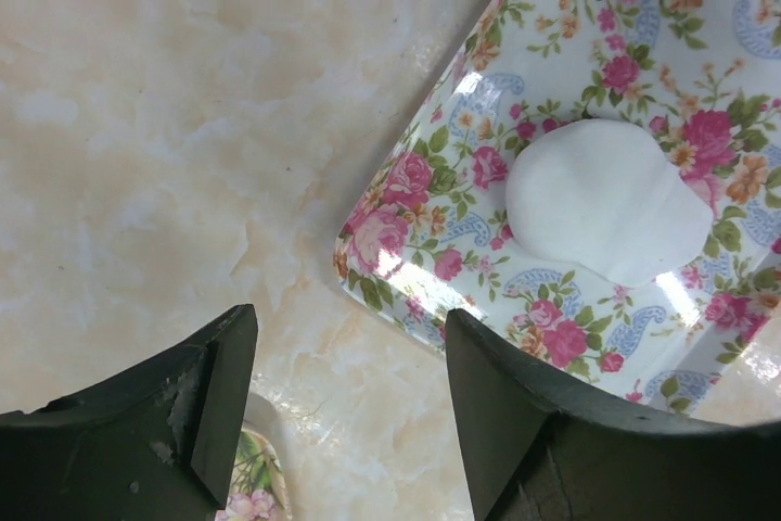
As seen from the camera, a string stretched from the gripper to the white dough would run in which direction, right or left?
Right.

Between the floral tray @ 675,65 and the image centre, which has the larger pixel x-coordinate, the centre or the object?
The object.

